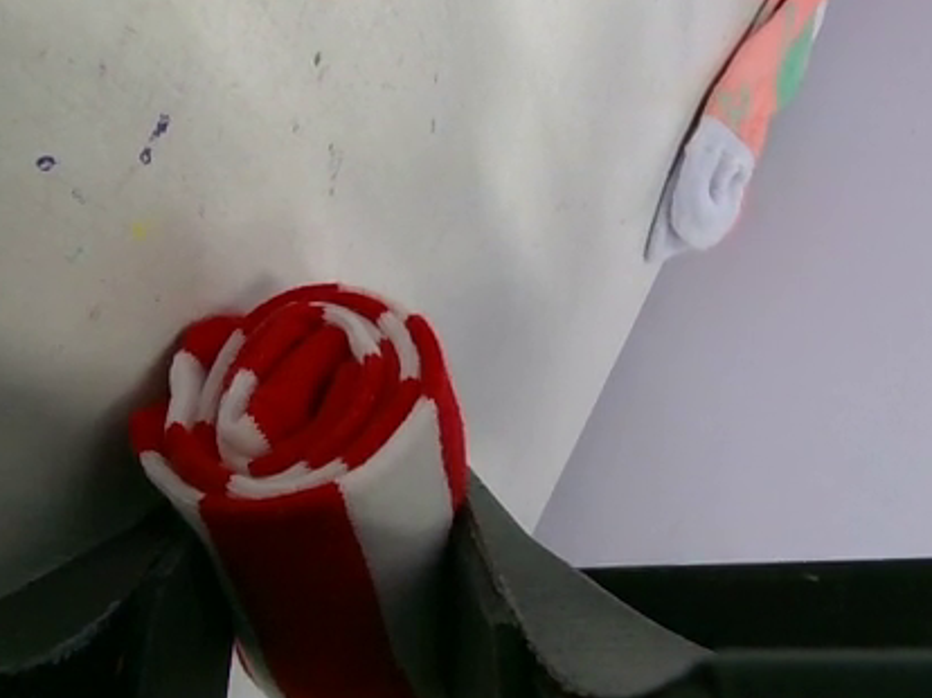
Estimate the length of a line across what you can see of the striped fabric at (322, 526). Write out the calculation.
Real size ≈ 3.3 cm
Edge pixels: (217, 563), (464, 478)
Apparent size = √((464 - 217)² + (563 - 478)²) = 261 px
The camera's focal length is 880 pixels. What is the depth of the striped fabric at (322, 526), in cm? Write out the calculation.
Distance = focal length × real size / apparent size = 880 × 3.3 / 261 = 11.1 cm
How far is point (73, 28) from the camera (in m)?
0.086
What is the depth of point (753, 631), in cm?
12.3
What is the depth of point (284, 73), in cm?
12.0
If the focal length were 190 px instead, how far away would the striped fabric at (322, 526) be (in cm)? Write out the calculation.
Distance = focal length × real size / apparent size = 190 × 3.3 / 261 = 2.4 cm
